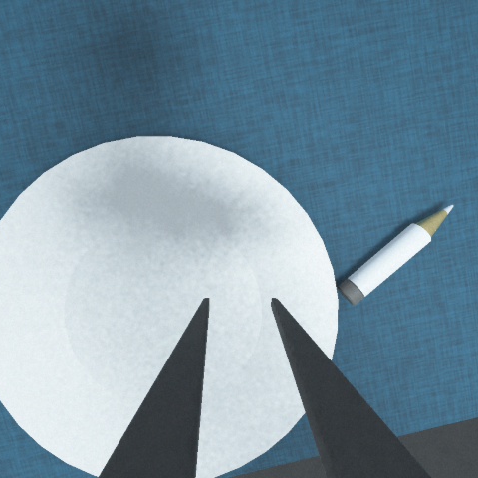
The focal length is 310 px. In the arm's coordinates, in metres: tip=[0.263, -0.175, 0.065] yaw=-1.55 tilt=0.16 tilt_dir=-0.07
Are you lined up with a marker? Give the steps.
Marker: at (391, 257)
Spot straight below the gripper: (232, 269)
Offset right in the picture ≈ 0.117 m
Offset up in the picture ≈ 0.013 m
Picture right, in the arm's axes = (cos(yaw), sin(yaw)) = (cos(-1.55), sin(-1.55)) = (0.021, -1.000)
Picture up, in the arm's axes = (-sin(yaw), cos(yaw)) = (1.000, 0.021)
Move = offset right × picture right + offset up × picture up = 0.117 × (0.021, -1.000) + 0.013 × (1.000, 0.021) = (0.015, -0.117) m
New position = tip + move = (0.263, -0.175) + (0.015, -0.117) = (0.278, -0.292) m
Length of the move = √(0.015² + (-0.117)²) = 0.118 m
Lined up (within 0.02 m)? 0.118 ≥ 0.02, so no
